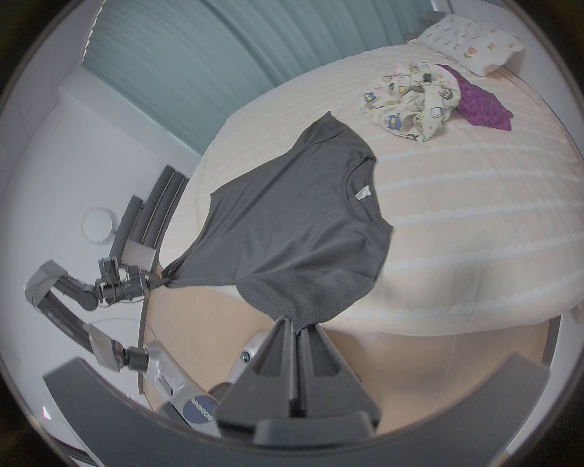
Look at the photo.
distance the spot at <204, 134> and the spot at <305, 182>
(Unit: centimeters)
237.4 cm.
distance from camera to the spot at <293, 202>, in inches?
14.8 in.
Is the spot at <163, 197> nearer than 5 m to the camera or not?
Yes.
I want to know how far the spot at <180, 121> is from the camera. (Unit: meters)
1.605 m.
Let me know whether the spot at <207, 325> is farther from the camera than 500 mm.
Yes.
